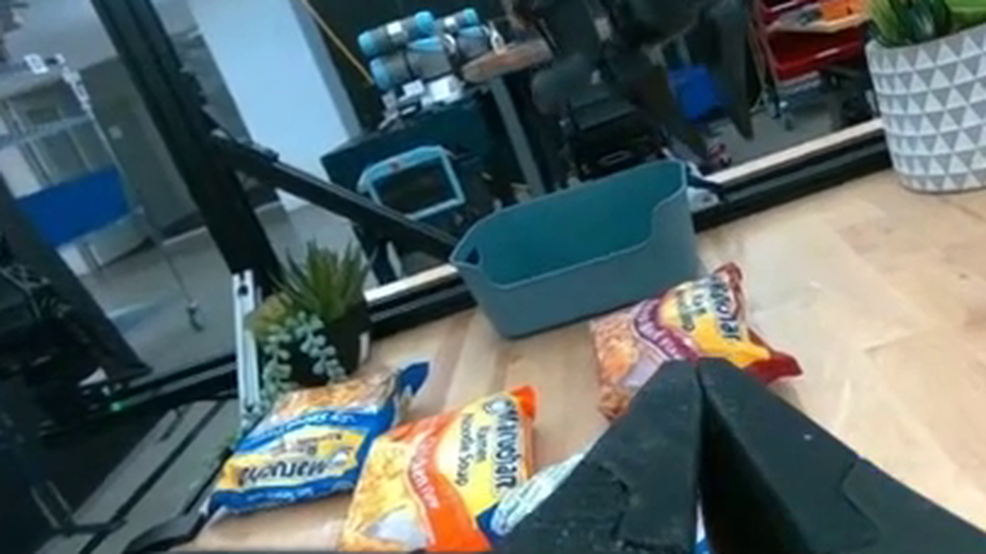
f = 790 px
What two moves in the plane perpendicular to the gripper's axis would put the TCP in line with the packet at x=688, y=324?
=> right 34 mm and down 148 mm
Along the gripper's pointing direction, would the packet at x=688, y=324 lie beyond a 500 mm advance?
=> no
